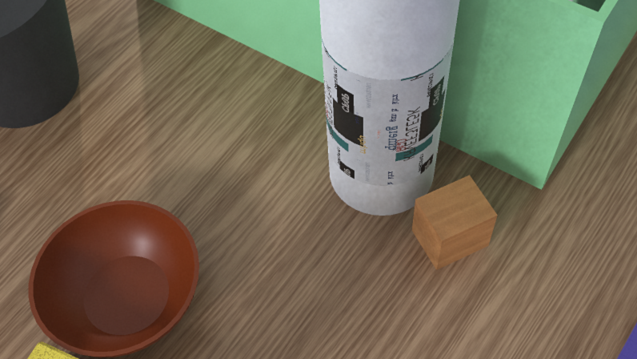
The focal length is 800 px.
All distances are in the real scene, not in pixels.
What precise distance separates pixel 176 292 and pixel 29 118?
192 millimetres

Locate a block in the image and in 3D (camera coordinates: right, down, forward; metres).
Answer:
(453, 222), at (0.086, 0.027, 0.509)

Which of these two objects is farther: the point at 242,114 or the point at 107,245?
the point at 242,114

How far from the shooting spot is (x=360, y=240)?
553mm

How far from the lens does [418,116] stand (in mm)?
471

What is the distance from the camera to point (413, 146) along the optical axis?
49.6 cm

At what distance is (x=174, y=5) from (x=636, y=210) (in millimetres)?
397

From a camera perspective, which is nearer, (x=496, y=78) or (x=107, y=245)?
(x=496, y=78)

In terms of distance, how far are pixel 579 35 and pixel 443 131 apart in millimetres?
158

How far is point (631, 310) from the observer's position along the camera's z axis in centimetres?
51.8

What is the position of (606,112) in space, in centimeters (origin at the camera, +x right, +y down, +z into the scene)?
(21.6, -5.0, 60.1)

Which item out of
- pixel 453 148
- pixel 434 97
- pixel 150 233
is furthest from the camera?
pixel 453 148

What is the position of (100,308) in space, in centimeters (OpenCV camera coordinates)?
(-14.5, 8.6, 53.0)

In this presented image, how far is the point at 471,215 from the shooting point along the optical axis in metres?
0.511

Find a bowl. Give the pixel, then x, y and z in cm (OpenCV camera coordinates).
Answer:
(114,279), at (-13.9, 6.8, 54.1)

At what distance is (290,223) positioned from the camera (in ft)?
1.847

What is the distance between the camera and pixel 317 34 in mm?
584

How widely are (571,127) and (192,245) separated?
0.268 m

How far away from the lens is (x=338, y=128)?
49.9 cm
